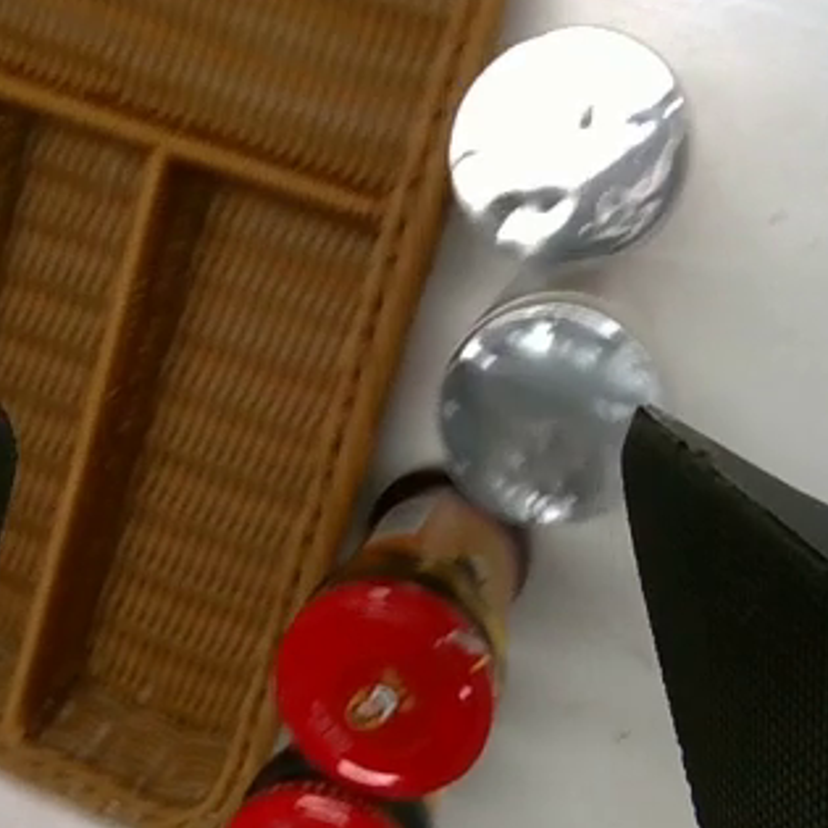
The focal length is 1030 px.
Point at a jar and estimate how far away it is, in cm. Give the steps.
Location: (390, 663)
Edges: (327, 582), (495, 699)
Apparent size = sqrt((495 - 327)**2 + (699 - 582)**2) = 205 px
Physical size ~ 5.8 cm
Depth = focal length * physical size / apparent size = 1030 * 5.8 / 205 = 29.1 cm
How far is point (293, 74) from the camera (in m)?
0.407
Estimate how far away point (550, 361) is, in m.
0.253
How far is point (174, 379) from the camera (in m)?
0.439
